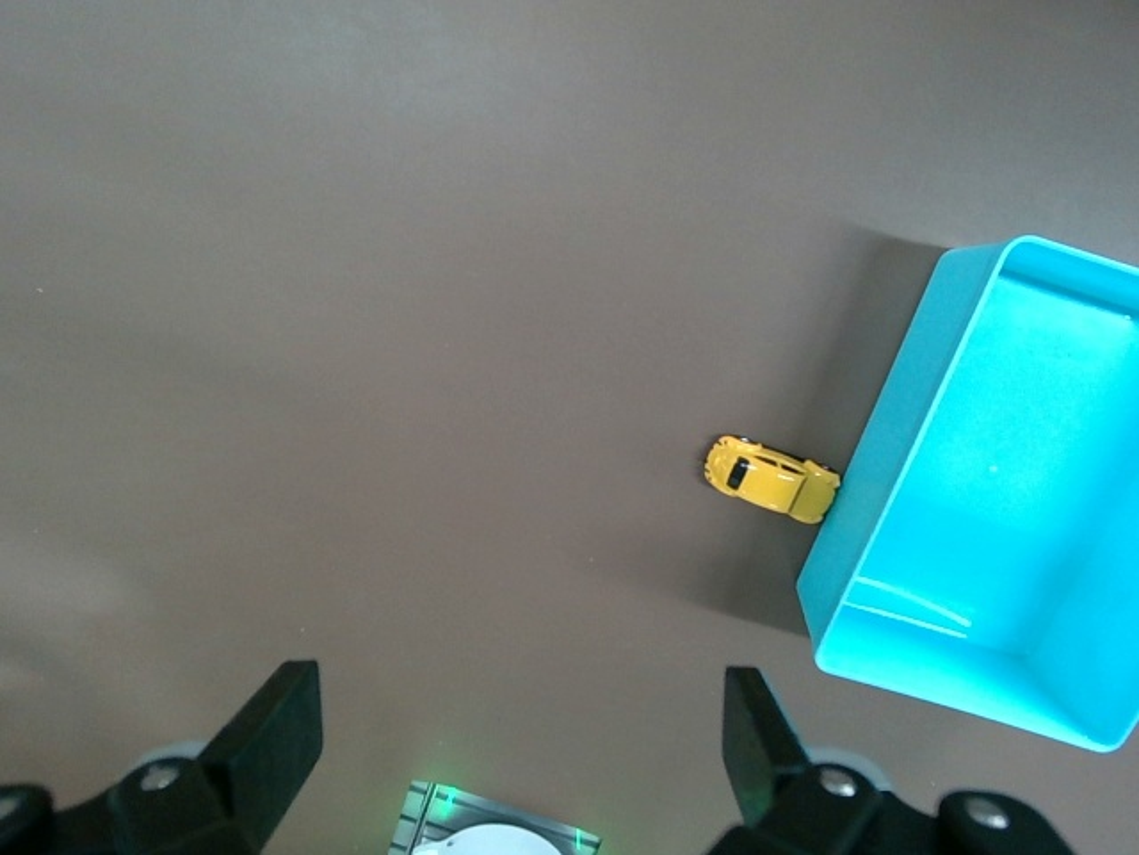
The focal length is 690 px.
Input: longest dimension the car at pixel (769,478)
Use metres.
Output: close to 0.106 m
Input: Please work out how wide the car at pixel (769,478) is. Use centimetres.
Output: Approximately 4.8 cm.
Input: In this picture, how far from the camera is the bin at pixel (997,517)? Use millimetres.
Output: It's 568 mm away.
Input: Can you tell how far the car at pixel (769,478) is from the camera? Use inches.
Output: Around 21.1 in.
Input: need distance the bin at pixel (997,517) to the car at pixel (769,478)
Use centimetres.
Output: It comes to 20.6 cm.
